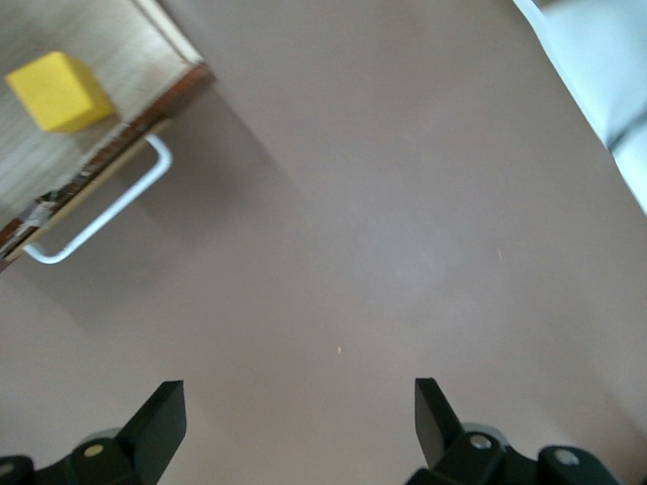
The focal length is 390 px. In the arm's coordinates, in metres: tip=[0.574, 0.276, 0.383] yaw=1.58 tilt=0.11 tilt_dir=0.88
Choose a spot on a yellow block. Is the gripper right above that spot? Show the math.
Yellow block: at (57, 88)
Spot straight below the gripper: (292, 236)
Error right in the image: about -0.197 m
Error up in the image: about 0.162 m
Image right, in the arm's axes = (cos(yaw), sin(yaw)) = (cos(1.58), sin(1.58)) = (-0.009, 1.000)
Image up, in the arm's axes = (-sin(yaw), cos(yaw)) = (-1.000, -0.009)
Move = error right * image right + error up * image up = -0.197 * (-0.009, 1.000) + 0.162 * (-1.000, -0.009) = (-0.160, -0.198) m
Goal = tip + move = (0.574, 0.276) + (-0.160, -0.198) = (0.414, 0.078) m
Length of the move = sqrt((-0.160)^2 + (-0.198)^2) = 0.255 m
Lined up (within 0.02 m)? 0.255 >= 0.02, so no
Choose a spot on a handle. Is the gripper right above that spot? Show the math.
Handle: at (165, 157)
Spot straight below the gripper: (292, 236)
Error right in the image: about -0.120 m
Error up in the image: about 0.104 m
Image right, in the arm's axes = (cos(yaw), sin(yaw)) = (cos(1.58), sin(1.58)) = (-0.009, 1.000)
Image up, in the arm's axes = (-sin(yaw), cos(yaw)) = (-1.000, -0.009)
Move = error right * image right + error up * image up = -0.120 * (-0.009, 1.000) + 0.104 * (-1.000, -0.009) = (-0.103, -0.121) m
Goal = tip + move = (0.574, 0.276) + (-0.103, -0.121) = (0.471, 0.155) m
Length of the move = sqrt((-0.103)^2 + (-0.121)^2) = 0.159 m
Lined up (within 0.02 m)? 0.159 >= 0.02, so no
